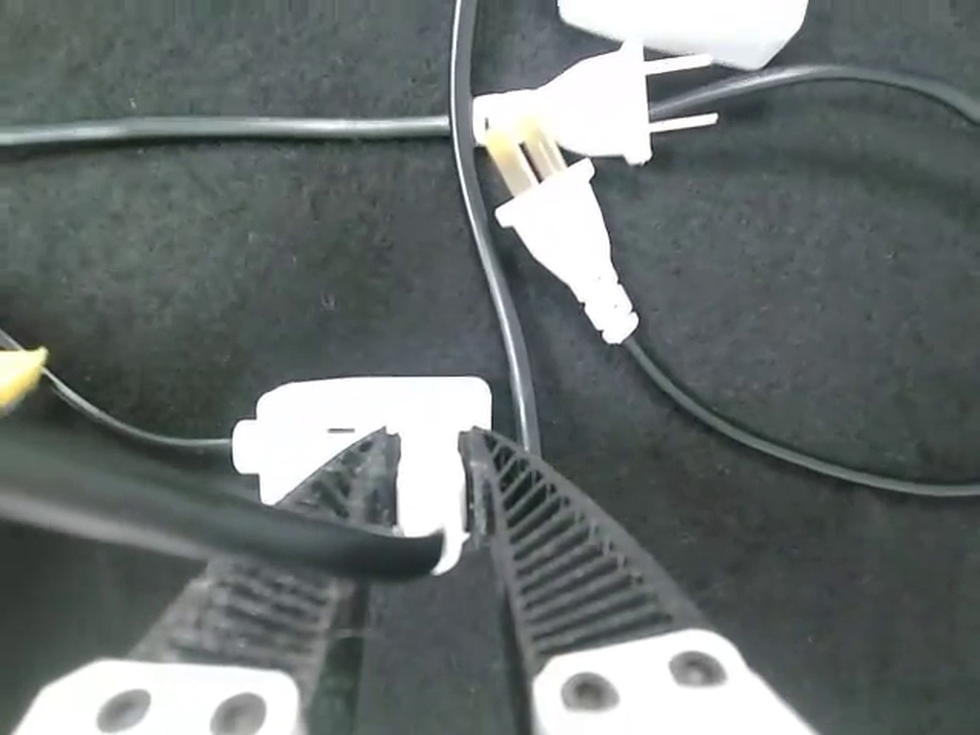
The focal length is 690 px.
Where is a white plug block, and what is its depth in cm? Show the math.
Position in the image: (743, 31)
Endpoints: (596, 35), (795, 35)
Apparent size = 795 - 596 = 199 px
Real size ≈ 4.1 cm
Depth = focal length * real size / apparent size = 690 * 4.1 / 199 = 14.2 cm
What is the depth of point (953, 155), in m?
0.157
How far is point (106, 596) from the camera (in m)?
0.166
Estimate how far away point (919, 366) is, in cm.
15.9
